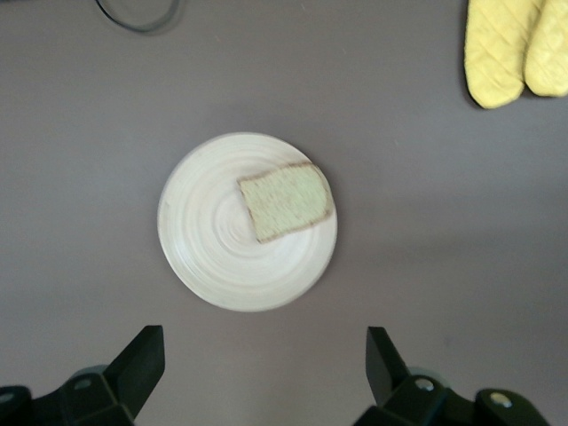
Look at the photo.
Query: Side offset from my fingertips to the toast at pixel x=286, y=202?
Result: 0.9 cm to the right.
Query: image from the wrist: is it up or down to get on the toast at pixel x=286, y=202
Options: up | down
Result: up
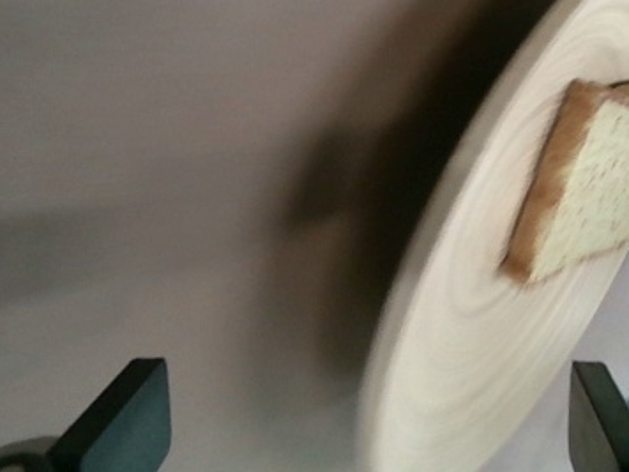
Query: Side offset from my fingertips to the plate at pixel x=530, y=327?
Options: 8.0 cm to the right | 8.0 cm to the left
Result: 8.0 cm to the right
